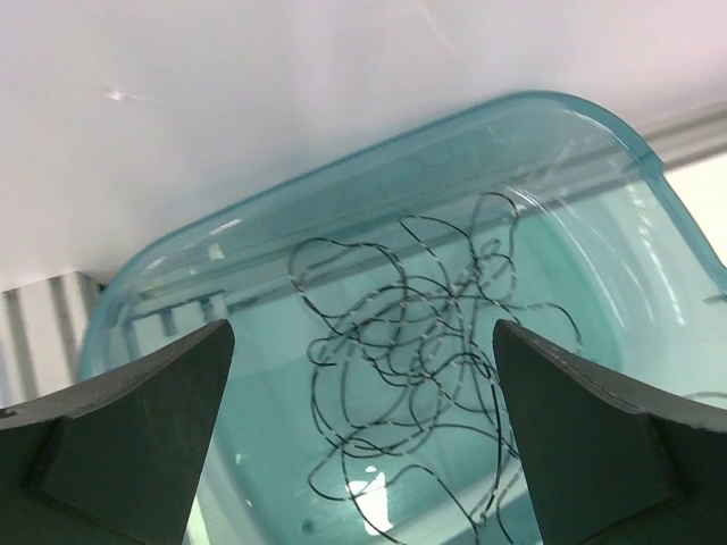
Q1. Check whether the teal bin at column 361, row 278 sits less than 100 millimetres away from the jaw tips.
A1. No

